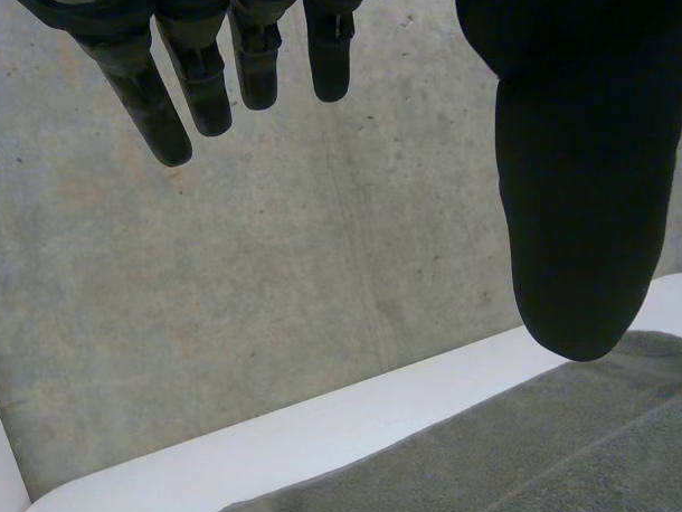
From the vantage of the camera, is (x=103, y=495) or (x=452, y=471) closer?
(x=452, y=471)

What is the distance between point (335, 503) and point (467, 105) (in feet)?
2.135

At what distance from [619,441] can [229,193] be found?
1.903ft

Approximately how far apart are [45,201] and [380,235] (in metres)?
0.505

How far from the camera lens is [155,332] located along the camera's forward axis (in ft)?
2.188

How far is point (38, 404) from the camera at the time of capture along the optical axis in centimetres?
63.6

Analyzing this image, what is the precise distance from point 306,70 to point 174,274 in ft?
1.245

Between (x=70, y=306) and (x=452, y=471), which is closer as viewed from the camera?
(x=452, y=471)

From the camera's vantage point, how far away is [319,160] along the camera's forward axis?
2.329ft

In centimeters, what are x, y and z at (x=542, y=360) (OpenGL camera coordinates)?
(31.6, -16.4, -67.9)

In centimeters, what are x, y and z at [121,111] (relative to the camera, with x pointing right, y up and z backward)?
(-32.0, 21.1, -64.0)

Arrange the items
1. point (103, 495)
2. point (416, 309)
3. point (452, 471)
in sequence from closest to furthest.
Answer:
point (452, 471) → point (103, 495) → point (416, 309)

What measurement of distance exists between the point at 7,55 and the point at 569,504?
845 millimetres

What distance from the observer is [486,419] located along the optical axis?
19.30 inches

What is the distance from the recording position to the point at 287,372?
0.714 meters

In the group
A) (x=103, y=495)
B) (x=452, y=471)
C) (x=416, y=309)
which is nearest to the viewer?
(x=452, y=471)

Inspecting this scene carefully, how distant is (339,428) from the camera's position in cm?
62.3

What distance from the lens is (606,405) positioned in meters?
0.454

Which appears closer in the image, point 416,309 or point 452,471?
point 452,471

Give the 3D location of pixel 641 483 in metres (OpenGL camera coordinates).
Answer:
(0.245, -0.186, -0.350)

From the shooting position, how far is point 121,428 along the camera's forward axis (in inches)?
26.03

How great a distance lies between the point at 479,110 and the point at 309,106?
302 millimetres

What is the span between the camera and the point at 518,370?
0.665 metres
